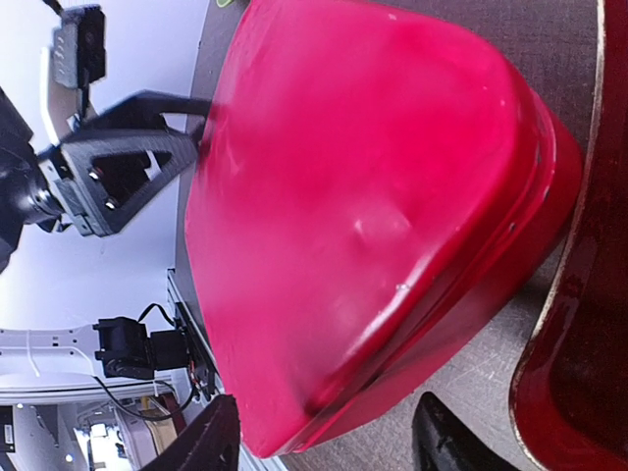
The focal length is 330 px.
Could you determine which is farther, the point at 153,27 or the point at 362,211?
the point at 153,27

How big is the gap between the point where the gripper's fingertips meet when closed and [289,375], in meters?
0.016

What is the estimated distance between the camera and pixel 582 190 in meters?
0.073

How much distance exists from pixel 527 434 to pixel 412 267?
94 millimetres

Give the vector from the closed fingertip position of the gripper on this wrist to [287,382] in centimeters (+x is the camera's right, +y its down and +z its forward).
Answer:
(-1.1, -0.8, 0.5)

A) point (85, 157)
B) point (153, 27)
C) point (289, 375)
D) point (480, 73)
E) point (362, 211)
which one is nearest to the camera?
point (480, 73)

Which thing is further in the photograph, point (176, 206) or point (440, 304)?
point (176, 206)

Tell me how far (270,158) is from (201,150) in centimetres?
10.7

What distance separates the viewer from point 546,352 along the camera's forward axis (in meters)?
0.091

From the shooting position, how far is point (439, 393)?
0.134 m

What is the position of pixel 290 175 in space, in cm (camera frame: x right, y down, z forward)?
(-0.9, -1.8, 10.1)

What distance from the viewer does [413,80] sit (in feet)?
0.203

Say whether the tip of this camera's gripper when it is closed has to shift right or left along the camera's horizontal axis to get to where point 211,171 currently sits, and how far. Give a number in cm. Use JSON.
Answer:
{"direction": "left", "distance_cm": 6.1}

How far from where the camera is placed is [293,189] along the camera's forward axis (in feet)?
0.325

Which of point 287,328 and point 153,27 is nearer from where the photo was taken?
point 287,328

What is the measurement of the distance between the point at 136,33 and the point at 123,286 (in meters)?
0.494

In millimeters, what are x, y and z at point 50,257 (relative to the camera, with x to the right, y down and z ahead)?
(-515, 46, 493)

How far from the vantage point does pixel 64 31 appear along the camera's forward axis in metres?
0.133

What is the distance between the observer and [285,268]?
10.3 centimetres

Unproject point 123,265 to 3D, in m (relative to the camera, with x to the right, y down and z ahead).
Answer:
(-0.390, 0.064, 0.584)

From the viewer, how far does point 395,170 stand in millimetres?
66

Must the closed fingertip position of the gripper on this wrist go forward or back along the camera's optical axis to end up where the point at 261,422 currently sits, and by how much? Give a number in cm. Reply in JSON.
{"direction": "forward", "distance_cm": 2.3}

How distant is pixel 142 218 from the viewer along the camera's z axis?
1.900ft

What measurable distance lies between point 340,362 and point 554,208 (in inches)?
2.50

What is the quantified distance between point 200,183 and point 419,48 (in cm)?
16.6

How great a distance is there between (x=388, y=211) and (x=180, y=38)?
2.110ft

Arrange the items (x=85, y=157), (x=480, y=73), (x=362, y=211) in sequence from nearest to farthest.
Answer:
(x=480, y=73), (x=362, y=211), (x=85, y=157)
